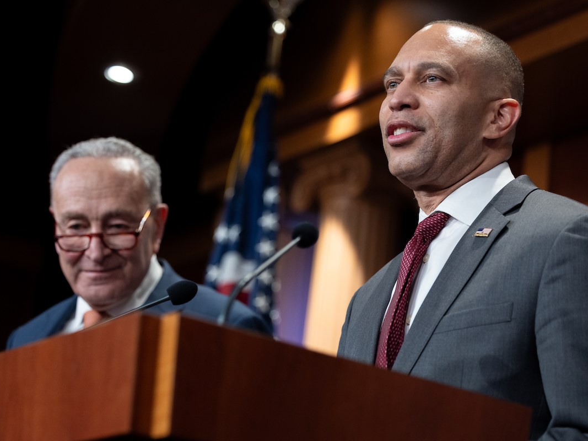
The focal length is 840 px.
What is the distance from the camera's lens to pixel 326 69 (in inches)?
237

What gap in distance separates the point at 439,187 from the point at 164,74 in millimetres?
4567

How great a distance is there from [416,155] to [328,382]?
3.20 feet

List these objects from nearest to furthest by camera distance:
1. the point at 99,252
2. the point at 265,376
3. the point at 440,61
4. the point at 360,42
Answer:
the point at 265,376 < the point at 440,61 < the point at 99,252 < the point at 360,42

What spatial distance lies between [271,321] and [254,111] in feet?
4.96

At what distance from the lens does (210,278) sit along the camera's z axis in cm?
534

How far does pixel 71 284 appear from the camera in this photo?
2.85 meters

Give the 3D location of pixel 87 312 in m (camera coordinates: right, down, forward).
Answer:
(-0.71, 0.32, 2.88)

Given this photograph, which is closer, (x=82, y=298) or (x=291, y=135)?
(x=82, y=298)

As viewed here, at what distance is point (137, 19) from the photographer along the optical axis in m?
5.73

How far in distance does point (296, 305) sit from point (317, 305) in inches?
36.3

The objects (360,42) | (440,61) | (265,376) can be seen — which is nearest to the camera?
(265,376)

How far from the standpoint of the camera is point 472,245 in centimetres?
170

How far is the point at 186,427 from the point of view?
0.92m

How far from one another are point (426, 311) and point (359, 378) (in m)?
0.58

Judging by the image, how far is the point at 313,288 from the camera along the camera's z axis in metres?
5.74

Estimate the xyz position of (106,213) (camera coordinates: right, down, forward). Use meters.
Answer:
(-0.63, -0.03, 2.81)

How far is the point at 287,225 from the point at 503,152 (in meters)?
4.63

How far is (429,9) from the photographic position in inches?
209

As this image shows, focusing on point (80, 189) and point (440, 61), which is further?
point (80, 189)

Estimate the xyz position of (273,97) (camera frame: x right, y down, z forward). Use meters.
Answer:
(-0.14, -0.83, 5.62)

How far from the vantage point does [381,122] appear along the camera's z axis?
2.04 m

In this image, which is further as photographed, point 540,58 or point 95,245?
point 540,58
